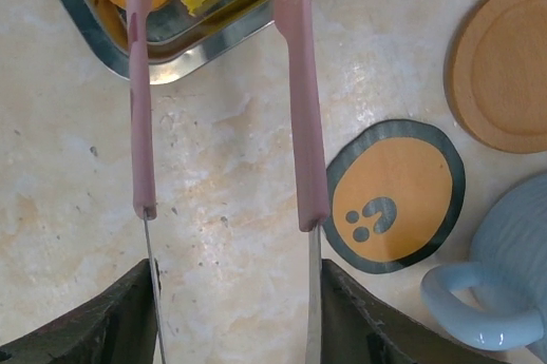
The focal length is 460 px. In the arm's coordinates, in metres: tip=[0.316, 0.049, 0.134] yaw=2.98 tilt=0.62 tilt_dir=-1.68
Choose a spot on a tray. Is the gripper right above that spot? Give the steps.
Tray: at (227, 41)
Spot straight below the gripper: (251, 188)
Offset right in the picture ≈ -0.011 m
Offset up in the picture ≈ 0.079 m
Picture right, in the arm's axes = (cos(yaw), sin(yaw)) = (cos(2.98), sin(2.98)) = (-0.987, 0.161)
Picture up, in the arm's axes = (-sin(yaw), cos(yaw)) = (-0.161, -0.987)
Move = offset right × picture right + offset up × picture up = -0.011 × (-0.987, 0.161) + 0.079 × (-0.161, -0.987) = (-0.002, -0.080) m
Goal = tip + move = (0.316, 0.049) + (-0.002, -0.080) = (0.314, -0.031) m
Length of the move = √((-0.002)² + (-0.080)²) = 0.080 m
Lined up (within 0.02 m)? 0.080 ≥ 0.02, so no
